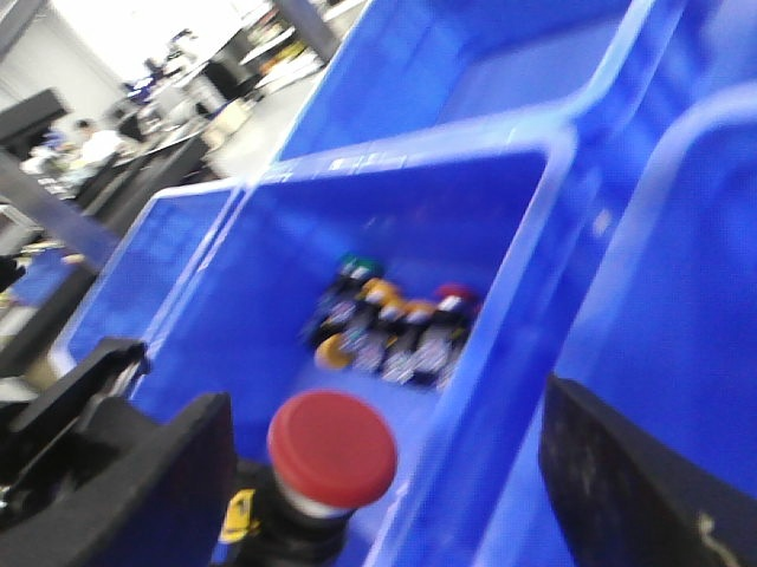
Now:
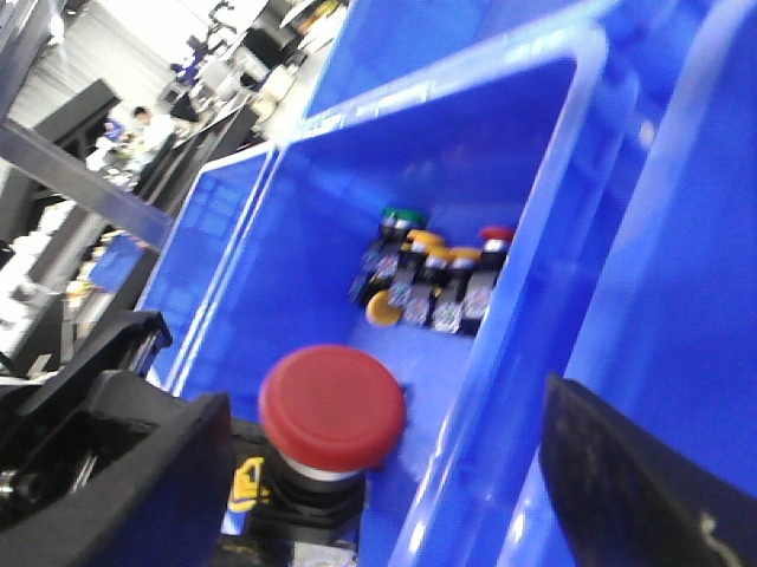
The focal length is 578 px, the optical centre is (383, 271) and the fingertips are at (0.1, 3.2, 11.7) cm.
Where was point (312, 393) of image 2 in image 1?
[315, 428]
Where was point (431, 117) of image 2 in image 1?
[404, 181]
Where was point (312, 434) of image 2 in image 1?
[316, 465]
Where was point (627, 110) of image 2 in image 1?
[587, 203]
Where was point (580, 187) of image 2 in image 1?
[543, 264]
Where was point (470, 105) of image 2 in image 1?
[443, 177]
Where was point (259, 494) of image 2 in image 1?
[249, 526]
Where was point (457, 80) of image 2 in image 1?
[434, 153]
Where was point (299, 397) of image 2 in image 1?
[305, 434]
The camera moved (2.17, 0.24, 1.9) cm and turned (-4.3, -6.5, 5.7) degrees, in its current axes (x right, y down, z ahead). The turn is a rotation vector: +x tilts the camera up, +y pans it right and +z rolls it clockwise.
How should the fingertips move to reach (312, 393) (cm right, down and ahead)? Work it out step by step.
Match in image 1: (315, 428)
Lens distortion: small
Corrected for the turn = (315, 428) rotated by (4.3, 6.5, -5.7) degrees = (395, 384)
Parallax in x = 395 - 312 = 83 px
Pixels from centre = 395 - 383 = 12 px
Depth = (focal length * move right - pixels from centre * move ahead) / parallax = (578 * 2.17 - 12 * 1.9) / 83 = (1254.26 - 22.8) / 83 = 1231.46 / 83 = 14.8 cm
Right of the camera = (x - centre x) * depth / focal length = (312 - 383) * 14.8 / 578 = -1.8 cm
Down from the camera = (y - centre y) * depth / focal length = (393 - 271) * 14.8 / 578 = 3.1 cm
From the fingertips = (right, down, depth) - fingertips = (-1.8, 3.1, 14.8) - (0.1, 3.2, 11.7) = (-1.9, -0.1, 3.1) cm
Between the fingers? no
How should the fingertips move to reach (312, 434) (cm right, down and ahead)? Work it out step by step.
Match in image 1: (316, 465)
Lens distortion: small
Corrected for the turn = (316, 465) rotated by (4.3, 6.5, -5.7) degrees = (399, 419)
Parallax in x = 399 - 312 = 87 px
Pixels from centre = 399 - 383 = 16 px
Depth = (focal length * move right - pixels from centre * move ahead) / parallax = (578 * 2.17 - 16 * 1.9) / 87 = (1254.26 - 30.4) / 87 = 1223.86 / 87 = 14.1 cm
Right of the camera = (x - centre x) * depth / focal length = (312 - 383) * 14.1 / 578 = -1.7 cm
Down from the camera = (y - centre y) * depth / focal length = (434 - 271) * 14.1 / 578 = 4.0 cm
From the fingertips = (right, down, depth) - fingertips = (-1.7, 4.0, 14.1) - (0.1, 3.2, 11.7) = (-1.8, 0.8, 2.4) cm
Between the fingers? no
